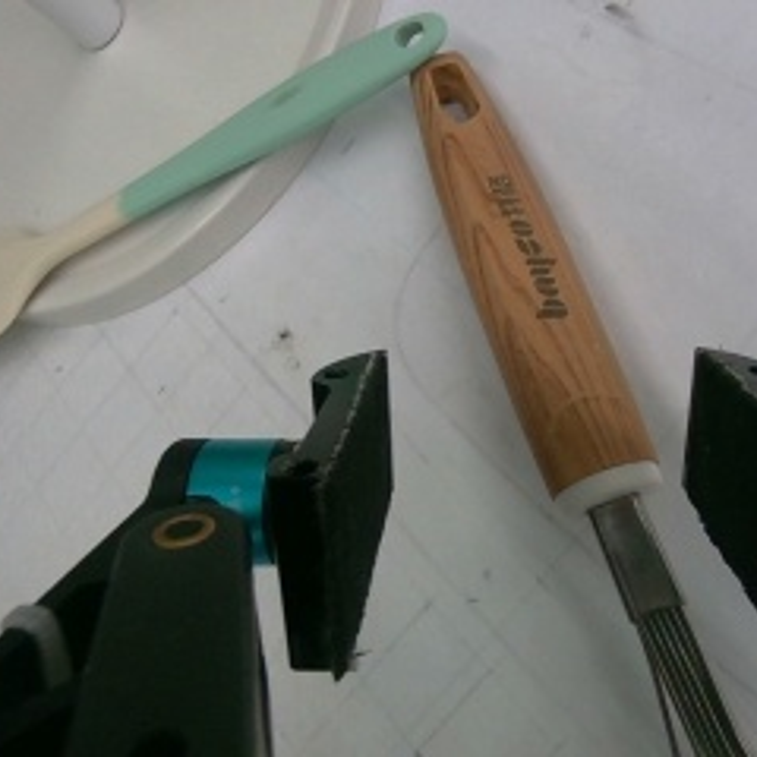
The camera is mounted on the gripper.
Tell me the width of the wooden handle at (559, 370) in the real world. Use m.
0.020 m.
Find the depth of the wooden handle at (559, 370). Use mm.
132 mm.
